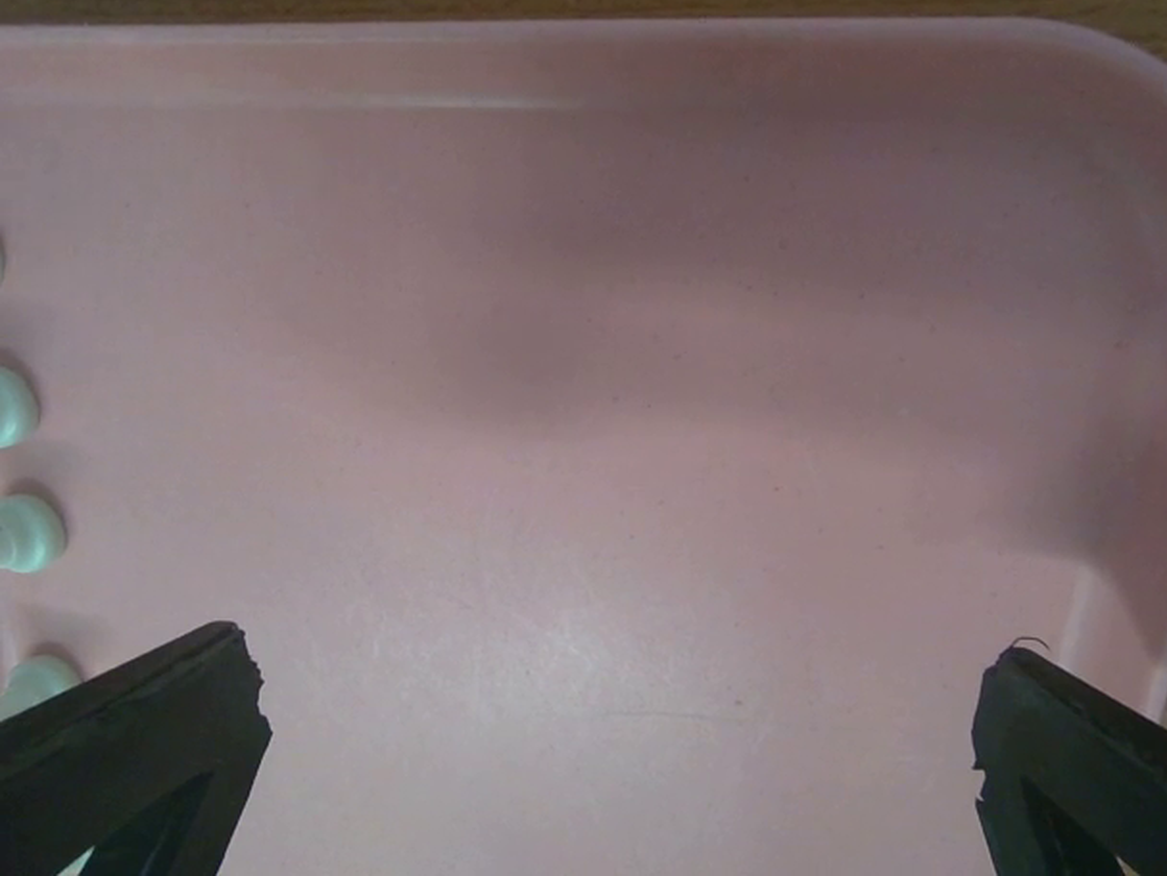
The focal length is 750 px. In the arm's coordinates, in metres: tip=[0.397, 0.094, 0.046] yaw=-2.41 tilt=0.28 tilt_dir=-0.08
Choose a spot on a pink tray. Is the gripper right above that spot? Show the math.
Pink tray: pixel (624, 406)
Spot straight below the gripper: (662, 570)
Offset right in the image ≈ -0.006 m
Offset up in the image ≈ 0.027 m
Image right, in the arm's axes = (cos(yaw), sin(yaw)) = (cos(-2.41), sin(-2.41)) = (-0.744, -0.668)
Image up, in the arm's axes = (-sin(yaw), cos(yaw)) = (0.668, -0.744)
Move = offset right * image right + offset up * image up = -0.006 * (-0.744, -0.668) + 0.027 * (0.668, -0.744) = (0.022, -0.016) m
Target = tip + move = (0.397, 0.094) + (0.022, -0.016) = (0.419, 0.078) m
Distance to move = sqrt(0.022^2 + (-0.016)^2) = 0.027 m
Lined up (within 0.02 m)? 0.027 >= 0.02, so no
